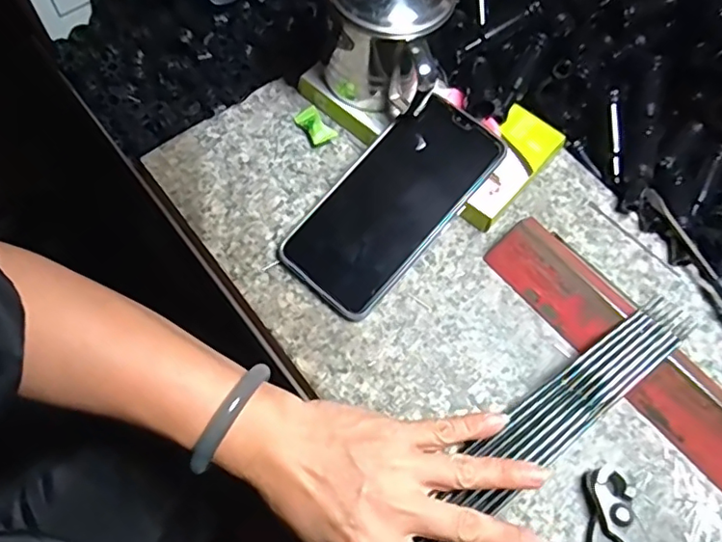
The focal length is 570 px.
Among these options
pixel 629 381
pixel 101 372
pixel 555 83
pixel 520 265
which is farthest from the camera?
pixel 555 83

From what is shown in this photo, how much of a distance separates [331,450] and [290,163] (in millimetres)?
210

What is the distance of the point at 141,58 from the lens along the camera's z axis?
442 millimetres

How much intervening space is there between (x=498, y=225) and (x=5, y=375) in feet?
1.05

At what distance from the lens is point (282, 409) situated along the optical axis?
31.9cm

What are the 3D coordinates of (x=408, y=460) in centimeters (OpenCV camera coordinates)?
(2.5, 10.2, 31.0)

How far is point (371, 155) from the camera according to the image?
39.3cm

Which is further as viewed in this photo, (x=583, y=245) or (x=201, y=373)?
(x=583, y=245)

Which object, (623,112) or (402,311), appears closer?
(402,311)

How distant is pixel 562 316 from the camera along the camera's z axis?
377 mm

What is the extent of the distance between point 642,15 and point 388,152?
214mm

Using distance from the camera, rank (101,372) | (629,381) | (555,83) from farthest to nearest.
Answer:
(555,83) → (629,381) → (101,372)

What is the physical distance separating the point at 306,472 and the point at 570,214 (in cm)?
25.9

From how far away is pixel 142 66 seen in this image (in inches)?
17.34

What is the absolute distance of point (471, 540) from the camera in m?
0.30

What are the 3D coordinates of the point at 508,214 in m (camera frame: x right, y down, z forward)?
(0.104, -0.040, 0.416)

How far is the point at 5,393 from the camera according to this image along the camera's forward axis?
29.4 centimetres

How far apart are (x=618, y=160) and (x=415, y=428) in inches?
9.79

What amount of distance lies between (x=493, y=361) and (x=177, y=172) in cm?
25.4

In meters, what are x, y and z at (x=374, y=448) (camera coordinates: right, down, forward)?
(0.007, 0.097, 0.312)

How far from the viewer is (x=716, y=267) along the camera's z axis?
0.40m

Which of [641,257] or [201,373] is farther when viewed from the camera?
[641,257]

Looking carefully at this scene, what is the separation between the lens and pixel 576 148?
448 mm
